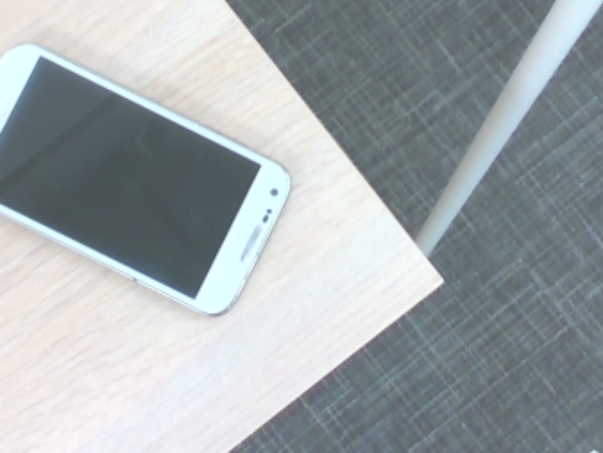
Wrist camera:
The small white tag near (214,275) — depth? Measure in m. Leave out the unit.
Not found.
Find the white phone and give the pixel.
(117,178)
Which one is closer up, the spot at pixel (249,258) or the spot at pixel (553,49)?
spot at pixel (249,258)
